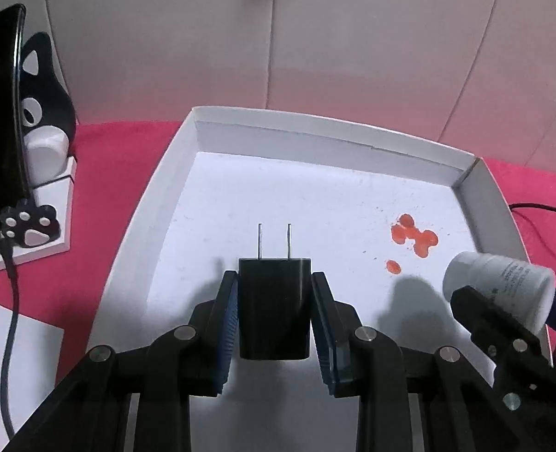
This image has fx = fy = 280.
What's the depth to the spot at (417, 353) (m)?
I'd say 0.073 meters.
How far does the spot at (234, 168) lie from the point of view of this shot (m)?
0.214 meters from the camera.
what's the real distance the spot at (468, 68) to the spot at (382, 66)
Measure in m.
Close to 0.095 meters.
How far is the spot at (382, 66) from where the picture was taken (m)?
Around 0.205 meters.
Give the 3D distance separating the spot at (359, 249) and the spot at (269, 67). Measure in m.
Best guess: 0.159 meters.
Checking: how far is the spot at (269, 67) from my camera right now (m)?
Its depth is about 0.207 meters.
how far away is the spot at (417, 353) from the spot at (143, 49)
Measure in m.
My estimate is 0.260 meters.
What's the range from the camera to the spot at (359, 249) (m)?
Roughly 0.183 meters from the viewpoint.
